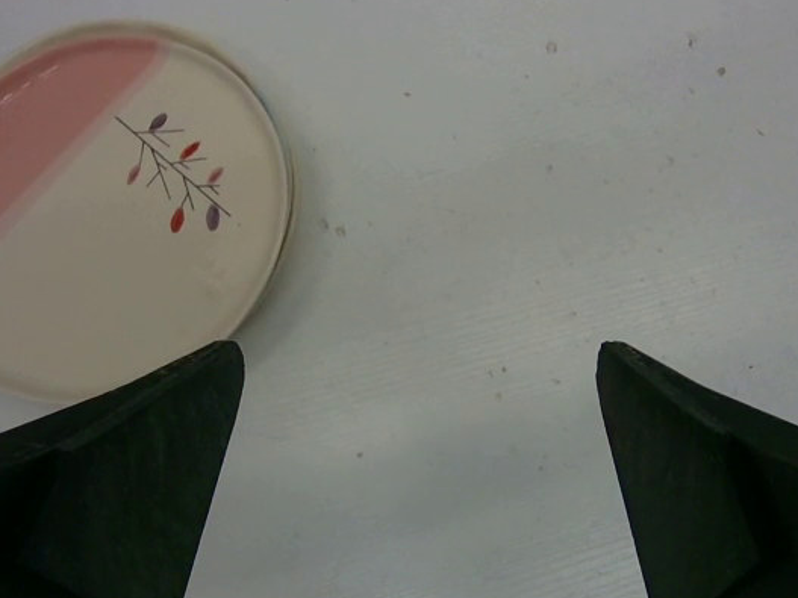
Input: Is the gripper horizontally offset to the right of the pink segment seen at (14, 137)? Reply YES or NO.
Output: YES.
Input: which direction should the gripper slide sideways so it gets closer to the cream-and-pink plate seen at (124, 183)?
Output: Left.
